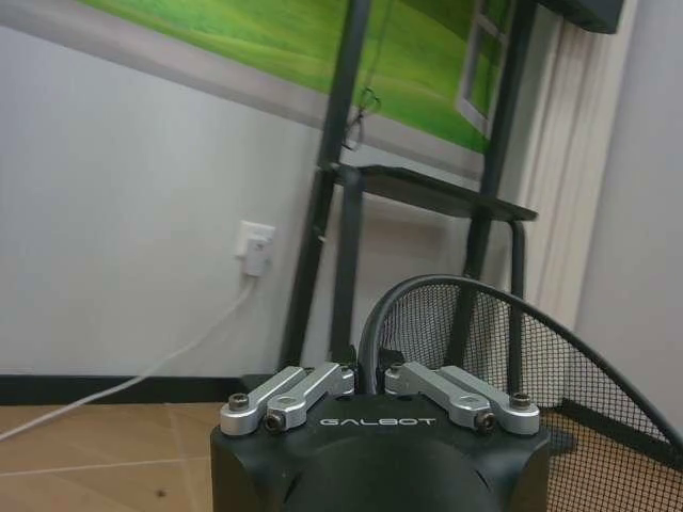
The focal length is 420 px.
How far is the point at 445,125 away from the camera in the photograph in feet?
3.940

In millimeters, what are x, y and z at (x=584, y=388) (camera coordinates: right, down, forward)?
(785, 410, 1353)

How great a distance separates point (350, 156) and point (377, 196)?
0.432ft

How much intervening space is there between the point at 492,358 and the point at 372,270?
0.437m

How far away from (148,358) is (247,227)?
1.163 ft

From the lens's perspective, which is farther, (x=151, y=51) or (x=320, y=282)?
(x=320, y=282)

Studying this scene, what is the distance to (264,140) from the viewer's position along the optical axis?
96.1 cm

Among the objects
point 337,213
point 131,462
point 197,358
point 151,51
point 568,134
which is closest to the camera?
point 131,462

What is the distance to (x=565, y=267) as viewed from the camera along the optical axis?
1.311m

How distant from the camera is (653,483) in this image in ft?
3.326

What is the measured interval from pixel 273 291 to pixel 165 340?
0.861 ft

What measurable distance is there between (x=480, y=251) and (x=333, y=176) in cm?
51.8

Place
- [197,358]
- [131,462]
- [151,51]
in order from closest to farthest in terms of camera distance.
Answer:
[131,462] → [151,51] → [197,358]

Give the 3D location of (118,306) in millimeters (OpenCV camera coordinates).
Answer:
(-459, 91, 862)

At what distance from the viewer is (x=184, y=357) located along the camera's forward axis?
93.8 centimetres

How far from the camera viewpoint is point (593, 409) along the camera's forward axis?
1.321m

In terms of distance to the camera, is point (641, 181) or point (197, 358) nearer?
point (197, 358)

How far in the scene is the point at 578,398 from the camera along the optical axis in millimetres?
1362

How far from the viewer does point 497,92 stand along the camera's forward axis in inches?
50.19

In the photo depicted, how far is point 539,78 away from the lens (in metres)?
1.186

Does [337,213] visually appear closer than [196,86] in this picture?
No

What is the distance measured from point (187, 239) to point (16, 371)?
39.7cm

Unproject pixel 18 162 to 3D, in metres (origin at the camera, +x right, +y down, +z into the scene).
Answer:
(-0.583, -0.180, 0.754)
